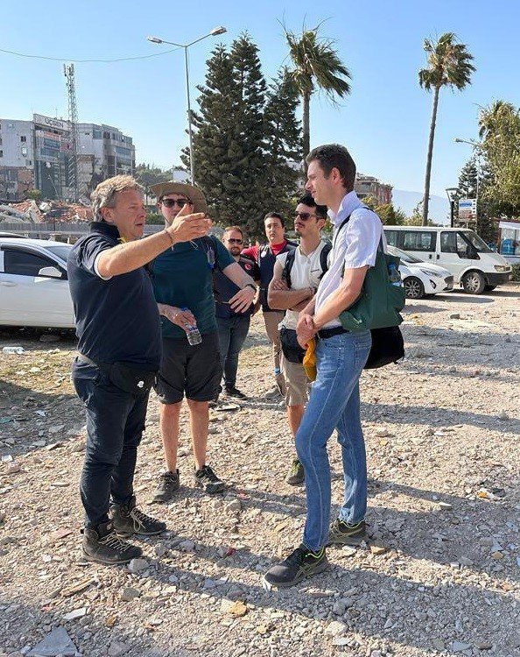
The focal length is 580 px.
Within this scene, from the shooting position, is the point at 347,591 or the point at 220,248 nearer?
the point at 347,591

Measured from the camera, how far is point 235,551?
3.22 metres

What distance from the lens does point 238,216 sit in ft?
119

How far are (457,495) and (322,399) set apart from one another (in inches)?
63.6

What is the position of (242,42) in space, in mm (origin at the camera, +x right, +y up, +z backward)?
(-1098, 17481, -35656)

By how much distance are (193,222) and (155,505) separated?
2074 millimetres

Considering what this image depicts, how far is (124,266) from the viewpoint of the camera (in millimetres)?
2477

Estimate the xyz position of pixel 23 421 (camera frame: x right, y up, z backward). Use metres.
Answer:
(-2.31, -0.91, -5.68)

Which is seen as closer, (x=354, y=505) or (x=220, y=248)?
(x=354, y=505)

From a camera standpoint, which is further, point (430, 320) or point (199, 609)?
point (430, 320)

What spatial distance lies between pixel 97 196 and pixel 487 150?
2885cm

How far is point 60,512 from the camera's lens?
3.68 meters

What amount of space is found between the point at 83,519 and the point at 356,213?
8.09 feet

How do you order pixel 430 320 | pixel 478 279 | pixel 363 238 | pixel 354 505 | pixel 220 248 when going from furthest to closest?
pixel 478 279 > pixel 430 320 > pixel 220 248 > pixel 354 505 > pixel 363 238

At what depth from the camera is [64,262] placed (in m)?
9.52

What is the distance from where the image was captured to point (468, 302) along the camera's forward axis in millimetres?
15219

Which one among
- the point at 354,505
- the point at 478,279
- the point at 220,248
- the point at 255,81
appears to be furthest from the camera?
the point at 255,81

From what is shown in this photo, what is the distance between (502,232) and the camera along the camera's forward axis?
22859mm

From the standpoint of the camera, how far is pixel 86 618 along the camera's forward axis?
8.75 ft

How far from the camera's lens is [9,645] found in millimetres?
2494

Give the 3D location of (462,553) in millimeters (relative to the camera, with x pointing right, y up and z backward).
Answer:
(1090, -1208, -3137)

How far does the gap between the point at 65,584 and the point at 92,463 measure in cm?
60

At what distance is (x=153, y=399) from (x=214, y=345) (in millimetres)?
2727
